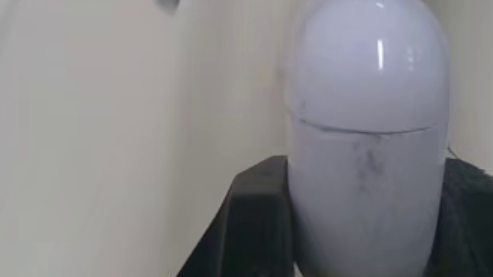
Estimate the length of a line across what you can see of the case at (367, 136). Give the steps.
Actual size ≈ 2.0 cm
Edges: (288, 136), (447, 136)
Apparent size = 447 - 288 = 159 px
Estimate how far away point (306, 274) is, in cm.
7.9
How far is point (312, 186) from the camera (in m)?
0.073
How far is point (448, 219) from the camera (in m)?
0.073
